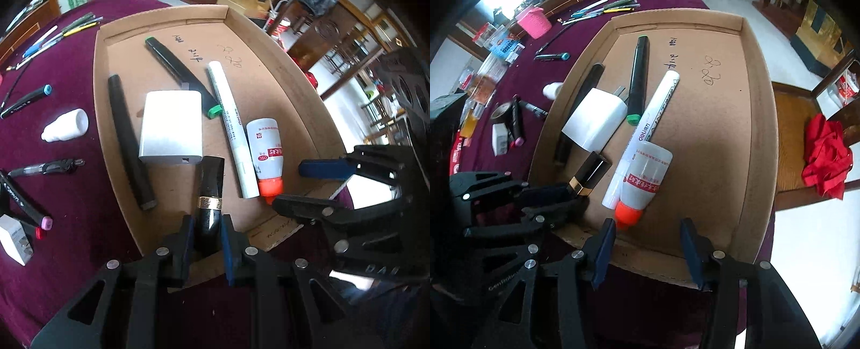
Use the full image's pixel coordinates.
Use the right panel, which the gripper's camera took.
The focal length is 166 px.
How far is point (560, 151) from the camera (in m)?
0.161
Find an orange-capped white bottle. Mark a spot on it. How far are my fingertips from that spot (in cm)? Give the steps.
Where the fingertips would meet: at (647, 227), depth ≈ 12.9 cm
Orange-capped white bottle: at (642, 174), depth ≈ 11.4 cm
Ahead = object depth - fingertip depth = 11.4 - 12.9 = -1.5 cm
Right of the fingertips ≈ -0.4 cm
Down from the fingertips ≈ -4.1 cm
Total distance = √(ahead² + right² + down²) = √((-1.5)² + (-0.4)² + (-4.1)²) = 4.4 cm
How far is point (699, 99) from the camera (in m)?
0.138
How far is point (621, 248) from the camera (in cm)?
12.0
